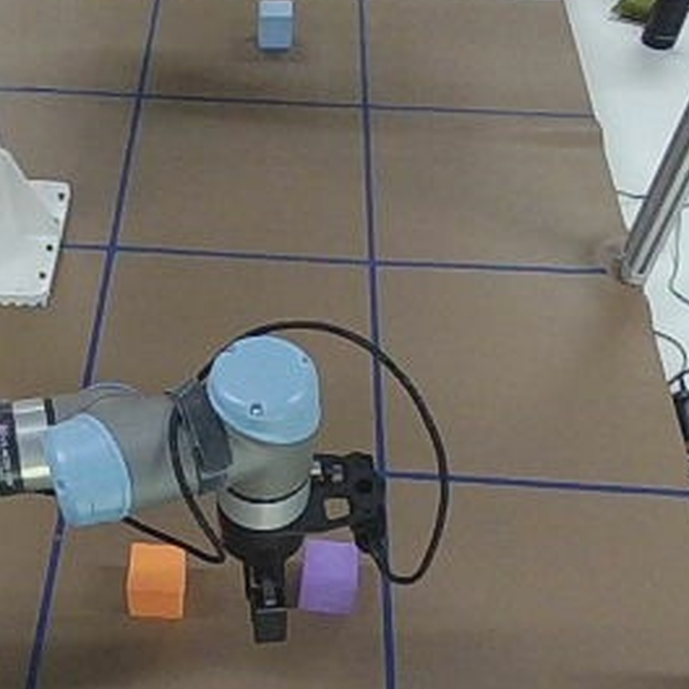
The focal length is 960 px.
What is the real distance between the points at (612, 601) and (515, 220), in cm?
67.8
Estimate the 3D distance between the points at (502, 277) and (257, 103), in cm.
56.7
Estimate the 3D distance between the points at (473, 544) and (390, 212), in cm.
61.1
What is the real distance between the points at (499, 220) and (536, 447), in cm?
44.8
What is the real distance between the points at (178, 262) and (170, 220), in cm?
9.6
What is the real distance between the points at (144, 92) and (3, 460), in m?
1.176
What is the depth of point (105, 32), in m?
1.818
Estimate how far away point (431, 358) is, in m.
1.347
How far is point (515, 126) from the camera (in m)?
1.647
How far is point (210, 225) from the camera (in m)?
1.506
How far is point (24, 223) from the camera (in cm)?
144.8
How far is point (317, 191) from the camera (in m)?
1.557
